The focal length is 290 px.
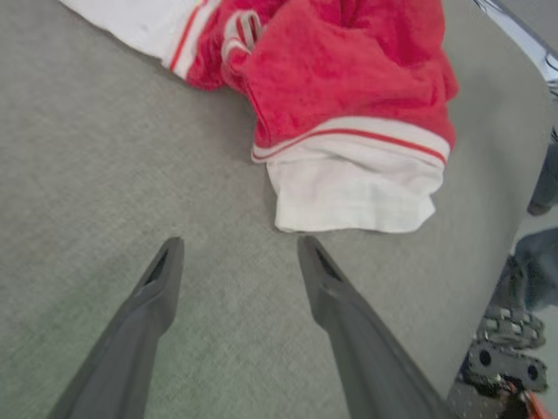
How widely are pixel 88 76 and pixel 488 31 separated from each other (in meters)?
0.506

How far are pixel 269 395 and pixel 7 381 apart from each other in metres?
0.119

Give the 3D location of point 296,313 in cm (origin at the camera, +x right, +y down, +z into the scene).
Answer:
(0.9, 5.9, 16.5)

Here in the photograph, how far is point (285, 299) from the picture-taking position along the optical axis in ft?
0.539

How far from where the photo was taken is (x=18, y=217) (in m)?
0.122

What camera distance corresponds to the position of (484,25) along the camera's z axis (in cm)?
41.2

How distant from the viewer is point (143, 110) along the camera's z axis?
16.3 cm

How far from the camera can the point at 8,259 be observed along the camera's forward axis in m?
0.116

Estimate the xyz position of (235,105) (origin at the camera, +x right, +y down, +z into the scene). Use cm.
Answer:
(-2.9, -7.1, 19.0)

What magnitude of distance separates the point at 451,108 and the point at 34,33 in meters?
0.362

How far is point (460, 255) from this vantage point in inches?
9.62

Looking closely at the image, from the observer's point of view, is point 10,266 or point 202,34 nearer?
point 10,266

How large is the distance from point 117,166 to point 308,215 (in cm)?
11.5

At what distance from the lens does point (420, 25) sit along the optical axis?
210mm

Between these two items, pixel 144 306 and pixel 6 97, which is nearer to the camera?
pixel 144 306

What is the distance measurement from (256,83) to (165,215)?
0.287 feet

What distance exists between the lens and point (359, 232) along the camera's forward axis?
201 millimetres

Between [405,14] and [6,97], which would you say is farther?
[405,14]

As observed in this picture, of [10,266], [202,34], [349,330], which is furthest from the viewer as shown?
[202,34]

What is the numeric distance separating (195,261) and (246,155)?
0.243 ft

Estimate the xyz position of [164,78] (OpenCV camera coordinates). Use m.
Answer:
(-0.074, -0.086, 0.177)

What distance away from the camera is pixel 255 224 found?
0.169 m

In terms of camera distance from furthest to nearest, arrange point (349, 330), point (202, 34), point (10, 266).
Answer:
point (202, 34)
point (10, 266)
point (349, 330)
